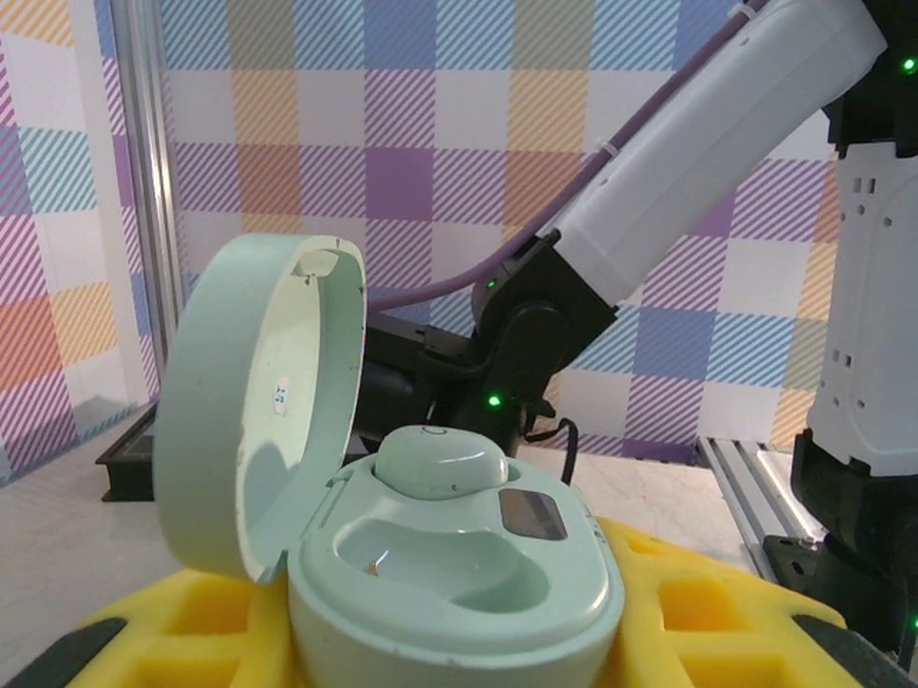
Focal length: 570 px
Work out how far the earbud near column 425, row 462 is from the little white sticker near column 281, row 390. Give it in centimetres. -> About 2 cm.
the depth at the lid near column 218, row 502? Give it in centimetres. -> About 5 cm.
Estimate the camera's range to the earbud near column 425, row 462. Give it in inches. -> About 3 in.
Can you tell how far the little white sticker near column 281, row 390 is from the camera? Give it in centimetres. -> About 8 cm.
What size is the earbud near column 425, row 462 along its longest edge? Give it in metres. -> About 0.02 m.
